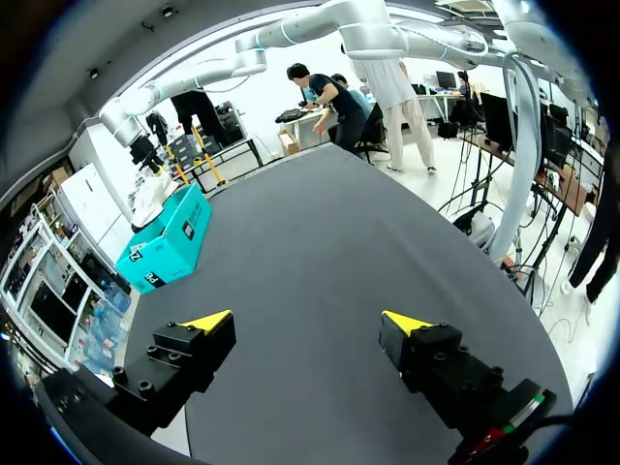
| farther item, the spot at pixel column 348, row 300 vs the teal shoebox at column 169, row 248 | the teal shoebox at column 169, row 248 |
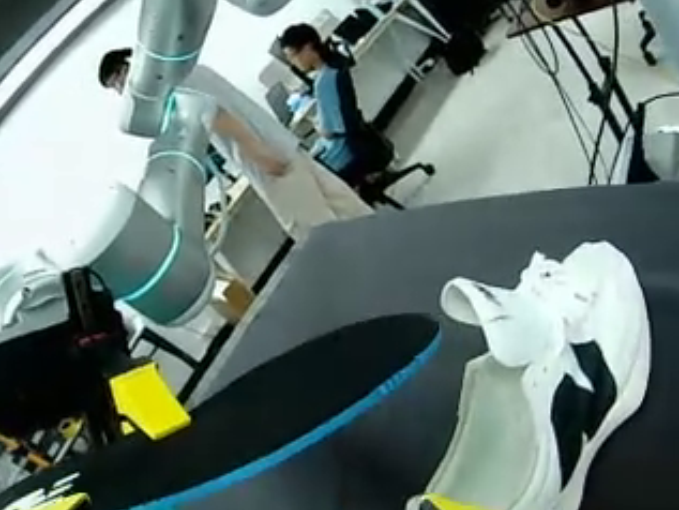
| farther item, the shoe at column 540, row 386 vs the insole at column 262, row 408 | the shoe |
